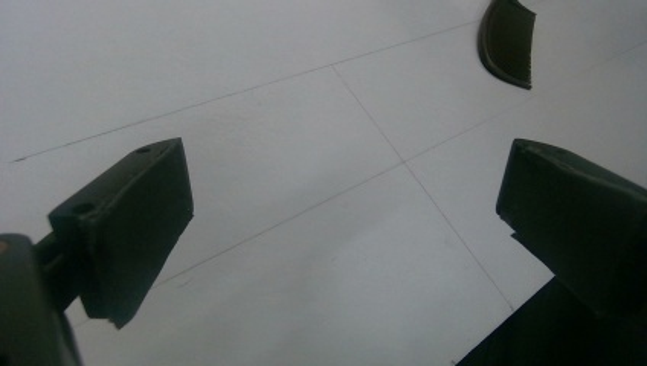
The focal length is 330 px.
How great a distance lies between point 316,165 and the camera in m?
0.20

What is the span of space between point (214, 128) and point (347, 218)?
97 mm

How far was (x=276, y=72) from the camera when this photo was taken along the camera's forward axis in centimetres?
23.2

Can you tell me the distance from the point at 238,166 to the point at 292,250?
0.06 meters

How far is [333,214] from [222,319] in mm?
79

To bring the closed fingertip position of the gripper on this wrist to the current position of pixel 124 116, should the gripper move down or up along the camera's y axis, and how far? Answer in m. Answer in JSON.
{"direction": "up", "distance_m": 0.034}

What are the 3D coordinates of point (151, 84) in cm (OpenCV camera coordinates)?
(-10.7, -6.2, 20.5)

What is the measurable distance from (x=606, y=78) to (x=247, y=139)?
342 mm

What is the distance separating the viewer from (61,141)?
17.6cm

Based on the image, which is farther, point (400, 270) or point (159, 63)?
point (159, 63)

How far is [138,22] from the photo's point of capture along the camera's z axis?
0.743ft

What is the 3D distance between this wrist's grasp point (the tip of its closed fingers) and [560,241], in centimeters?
6.2

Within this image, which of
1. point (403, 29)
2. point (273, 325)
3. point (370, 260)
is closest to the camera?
point (273, 325)

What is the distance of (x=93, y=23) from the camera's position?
8.56 inches

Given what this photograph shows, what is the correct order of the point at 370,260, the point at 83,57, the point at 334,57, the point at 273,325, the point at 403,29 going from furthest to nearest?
the point at 403,29, the point at 334,57, the point at 83,57, the point at 370,260, the point at 273,325

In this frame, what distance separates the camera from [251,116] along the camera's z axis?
21.0 cm

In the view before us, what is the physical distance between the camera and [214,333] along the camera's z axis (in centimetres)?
15.1

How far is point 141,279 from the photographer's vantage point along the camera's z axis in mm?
69

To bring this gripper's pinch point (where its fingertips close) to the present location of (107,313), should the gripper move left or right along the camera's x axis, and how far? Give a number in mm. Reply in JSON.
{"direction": "left", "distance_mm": 45}

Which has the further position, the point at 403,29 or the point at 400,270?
the point at 403,29

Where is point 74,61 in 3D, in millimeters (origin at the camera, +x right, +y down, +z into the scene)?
(-153, -74, 201)

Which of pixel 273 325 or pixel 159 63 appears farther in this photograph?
pixel 159 63

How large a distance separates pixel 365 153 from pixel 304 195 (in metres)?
0.05

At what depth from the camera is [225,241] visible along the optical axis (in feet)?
0.56

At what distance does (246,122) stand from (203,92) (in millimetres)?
35

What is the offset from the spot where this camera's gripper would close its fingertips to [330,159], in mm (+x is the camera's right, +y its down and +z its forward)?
(0, -10, 100)

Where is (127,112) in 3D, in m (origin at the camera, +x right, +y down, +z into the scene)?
(-0.115, -0.042, 0.193)
